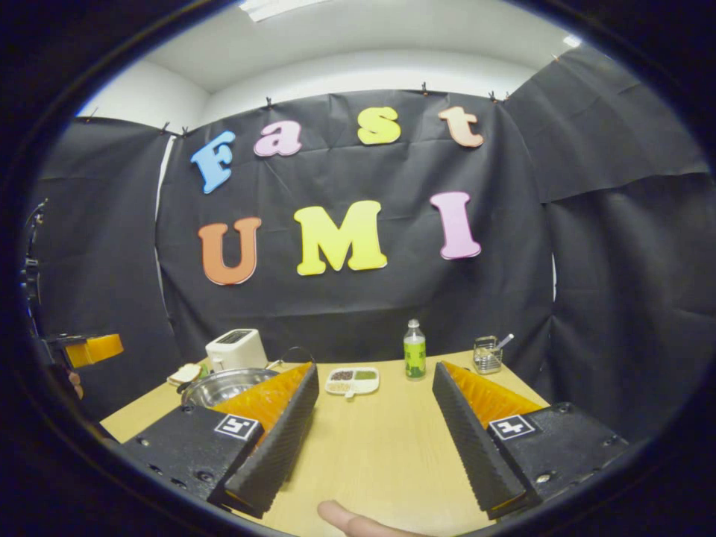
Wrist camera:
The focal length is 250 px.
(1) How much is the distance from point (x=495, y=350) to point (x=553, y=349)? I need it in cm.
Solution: It's about 56.6 centimeters.
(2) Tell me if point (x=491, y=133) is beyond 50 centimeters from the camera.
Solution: Yes
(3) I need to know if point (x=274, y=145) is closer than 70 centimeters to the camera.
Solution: No
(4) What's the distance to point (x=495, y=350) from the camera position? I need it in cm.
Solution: Approximately 57.1 centimeters.
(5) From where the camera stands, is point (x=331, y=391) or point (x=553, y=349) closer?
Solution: Looks like point (x=331, y=391).
